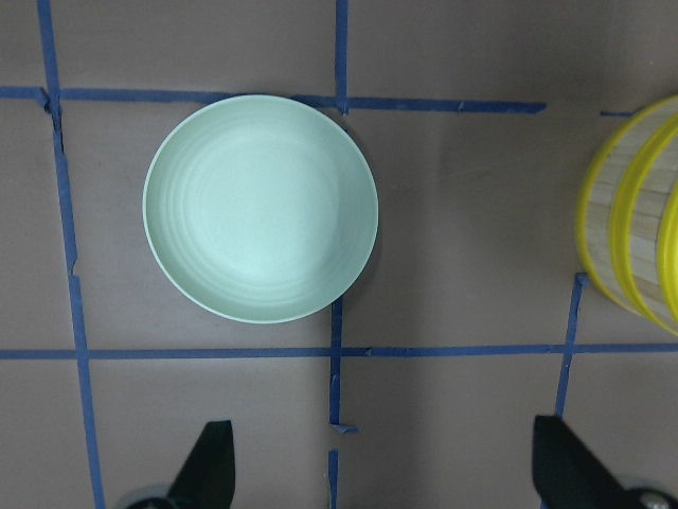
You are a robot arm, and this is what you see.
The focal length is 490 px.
### What's the z-distance of the surface at [551, 478] from the camera?
13.4 centimetres

### Estimate the camera's range to the surface at [371, 141].
44.8 centimetres

### Is the surface at [162, 210] less than 100 centimetres from the camera?
yep

